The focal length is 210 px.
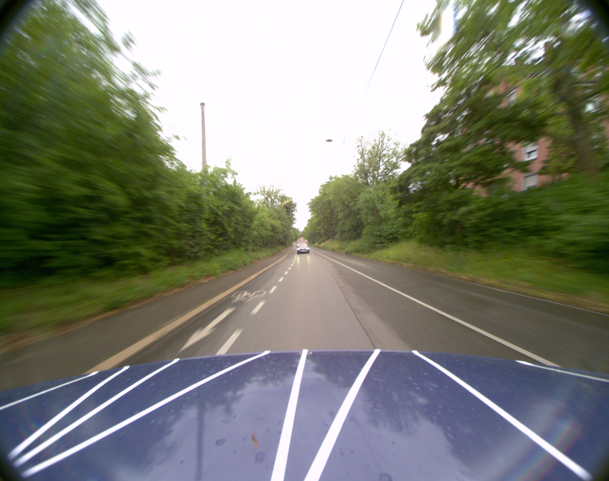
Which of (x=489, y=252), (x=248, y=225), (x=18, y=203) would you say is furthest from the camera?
(x=248, y=225)

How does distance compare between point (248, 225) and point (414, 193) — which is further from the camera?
point (248, 225)

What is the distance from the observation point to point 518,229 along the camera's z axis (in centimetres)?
854

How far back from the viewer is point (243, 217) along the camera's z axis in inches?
599

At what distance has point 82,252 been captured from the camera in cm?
484

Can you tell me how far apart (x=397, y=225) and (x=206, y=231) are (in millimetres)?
15632

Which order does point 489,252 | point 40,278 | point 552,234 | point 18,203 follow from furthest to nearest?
point 489,252, point 552,234, point 40,278, point 18,203

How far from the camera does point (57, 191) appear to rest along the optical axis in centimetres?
402

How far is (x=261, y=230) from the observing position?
21290 millimetres

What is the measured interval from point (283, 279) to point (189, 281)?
381 centimetres

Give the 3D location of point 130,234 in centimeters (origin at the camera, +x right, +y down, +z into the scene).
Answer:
(-467, -23, 569)

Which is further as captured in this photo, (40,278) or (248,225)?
(248,225)

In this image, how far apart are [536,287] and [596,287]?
1144 millimetres

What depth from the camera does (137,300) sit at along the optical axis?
5.59 meters

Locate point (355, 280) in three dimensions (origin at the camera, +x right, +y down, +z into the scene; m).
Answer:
(2.13, 1.61, 9.18)

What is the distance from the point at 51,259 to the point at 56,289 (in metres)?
0.67

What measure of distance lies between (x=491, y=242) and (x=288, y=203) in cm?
4504

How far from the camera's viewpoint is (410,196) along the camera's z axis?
1206 centimetres

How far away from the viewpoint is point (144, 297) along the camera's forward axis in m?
5.66

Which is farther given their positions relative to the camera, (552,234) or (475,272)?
(475,272)

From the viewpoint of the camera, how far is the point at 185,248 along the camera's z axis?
8710mm

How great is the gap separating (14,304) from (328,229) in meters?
54.4

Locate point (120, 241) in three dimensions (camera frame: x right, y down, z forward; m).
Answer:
(-4.78, -0.04, 5.53)
